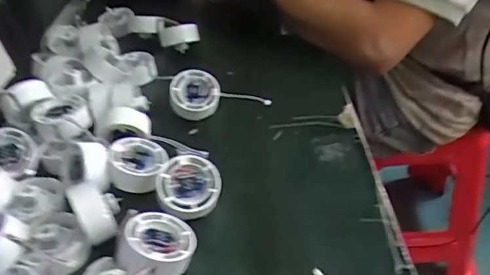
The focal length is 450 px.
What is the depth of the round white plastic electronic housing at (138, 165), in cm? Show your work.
Opposite edges: (108, 159), (168, 159)
Physical size ~ 5.9 cm
Size in pixels = 168 - 108 = 60 px
Depth = focal length * physical size / size in pixels = 450 * 5.9 / 60 = 44.2 cm
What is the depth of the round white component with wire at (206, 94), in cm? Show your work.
Opposite edges: (183, 118), (269, 99)
Physical size ~ 10.2 cm
Size in pixels = sqrt((269 - 183)**2 + (118 - 99)**2) = 88 px
Depth = focal length * physical size / size in pixels = 450 * 10.2 / 88 = 52.2 cm
